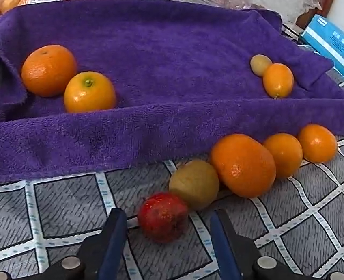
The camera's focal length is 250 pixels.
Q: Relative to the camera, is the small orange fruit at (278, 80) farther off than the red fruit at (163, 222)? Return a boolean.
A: true
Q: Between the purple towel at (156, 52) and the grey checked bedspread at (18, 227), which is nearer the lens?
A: I'd say the grey checked bedspread.
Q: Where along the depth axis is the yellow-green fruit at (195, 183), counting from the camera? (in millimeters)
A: 124 millimetres.
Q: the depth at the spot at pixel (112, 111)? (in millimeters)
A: Around 121 millimetres.
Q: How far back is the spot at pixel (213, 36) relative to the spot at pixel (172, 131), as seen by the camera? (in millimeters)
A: Estimated 156 millimetres.
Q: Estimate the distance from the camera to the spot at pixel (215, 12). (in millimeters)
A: The depth is 306 millimetres.
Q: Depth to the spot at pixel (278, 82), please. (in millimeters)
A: I'd estimate 214 millimetres.
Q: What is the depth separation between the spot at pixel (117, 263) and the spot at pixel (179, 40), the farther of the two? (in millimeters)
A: The spot at pixel (179, 40) sits 184 millimetres further back.
